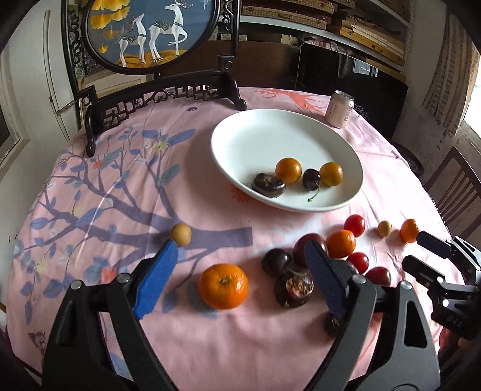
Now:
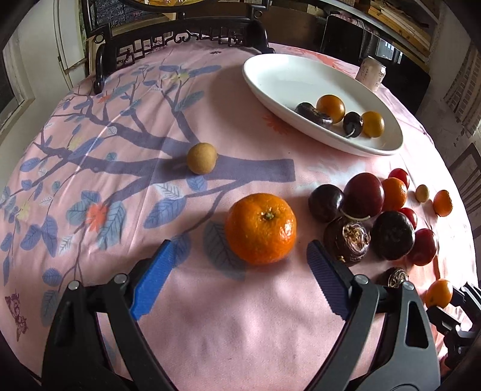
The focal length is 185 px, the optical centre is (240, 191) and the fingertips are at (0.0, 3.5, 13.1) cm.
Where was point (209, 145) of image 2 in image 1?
[185, 225]
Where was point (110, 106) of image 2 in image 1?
[104, 175]
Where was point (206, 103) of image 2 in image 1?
[182, 178]
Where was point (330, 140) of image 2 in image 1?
[282, 207]
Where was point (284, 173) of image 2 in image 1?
[244, 239]
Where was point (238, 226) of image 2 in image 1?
[205, 288]
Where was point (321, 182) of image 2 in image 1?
[275, 243]
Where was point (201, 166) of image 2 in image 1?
[180, 242]
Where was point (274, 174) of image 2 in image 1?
[236, 241]
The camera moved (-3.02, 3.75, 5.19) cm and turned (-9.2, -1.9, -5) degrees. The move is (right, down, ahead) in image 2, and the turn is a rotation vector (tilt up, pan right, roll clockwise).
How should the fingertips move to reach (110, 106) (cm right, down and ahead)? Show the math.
In image 1: (104, 175)
Lens distortion: too large to triangulate
Depth by eye ≈ 20.5 cm
Right of the camera ≈ -19.4 cm
Down from the camera ≈ -12.7 cm
From the fingertips = (right, down, depth) − fingertips = (-19.4, -12.7, 20.5) − (0.0, 3.5, 13.1) = (-19.4, -16.2, 7.4) cm
Is that point where the fingertips would close? no
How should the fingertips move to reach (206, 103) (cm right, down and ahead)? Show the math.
In image 1: (182, 178)
Lens distortion: too large to triangulate
Depth by eye ≈ 20.0 cm
Right of the camera ≈ -4.0 cm
Down from the camera ≈ -10.3 cm
From the fingertips = (right, down, depth) − fingertips = (-4.0, -10.3, 20.0) − (0.0, 3.5, 13.1) = (-4.0, -13.8, 6.9) cm
Is that point where the fingertips would close? no
